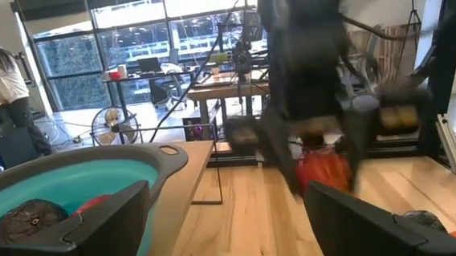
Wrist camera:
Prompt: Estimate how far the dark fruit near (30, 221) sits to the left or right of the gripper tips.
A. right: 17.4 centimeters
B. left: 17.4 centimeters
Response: B.

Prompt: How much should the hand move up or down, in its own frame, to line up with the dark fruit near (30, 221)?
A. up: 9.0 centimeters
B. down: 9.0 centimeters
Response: B.

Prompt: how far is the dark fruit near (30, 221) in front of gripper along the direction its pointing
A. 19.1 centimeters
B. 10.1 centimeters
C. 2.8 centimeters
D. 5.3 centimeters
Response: B.

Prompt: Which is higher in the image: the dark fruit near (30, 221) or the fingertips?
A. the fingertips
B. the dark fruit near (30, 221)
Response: A.

